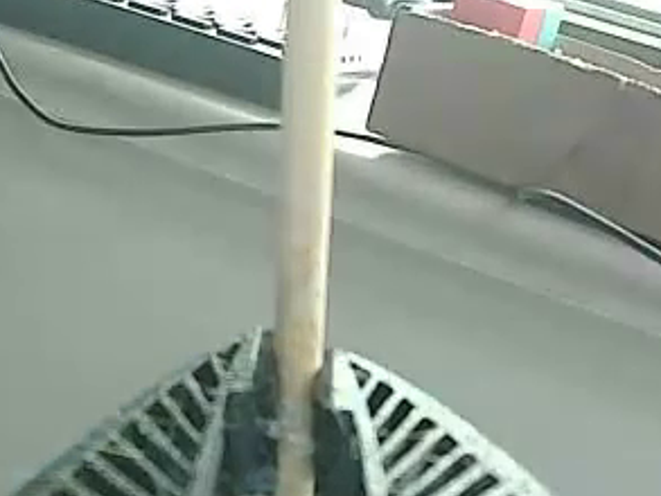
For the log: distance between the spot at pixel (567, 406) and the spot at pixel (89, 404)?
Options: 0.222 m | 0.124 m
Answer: 0.222 m
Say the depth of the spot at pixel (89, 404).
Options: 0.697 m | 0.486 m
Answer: 0.486 m
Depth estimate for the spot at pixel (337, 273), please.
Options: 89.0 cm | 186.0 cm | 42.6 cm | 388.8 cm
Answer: 42.6 cm
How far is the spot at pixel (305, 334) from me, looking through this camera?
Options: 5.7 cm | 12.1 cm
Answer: 12.1 cm
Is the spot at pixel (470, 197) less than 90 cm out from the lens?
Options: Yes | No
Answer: Yes
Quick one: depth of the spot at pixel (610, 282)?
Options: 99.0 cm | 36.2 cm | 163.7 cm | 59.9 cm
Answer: 36.2 cm
